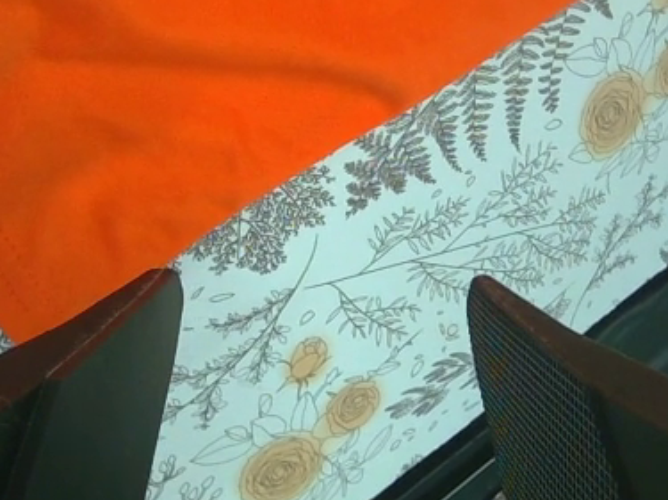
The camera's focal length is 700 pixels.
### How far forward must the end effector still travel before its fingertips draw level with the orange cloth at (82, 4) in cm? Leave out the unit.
8.2

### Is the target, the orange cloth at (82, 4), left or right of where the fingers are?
left

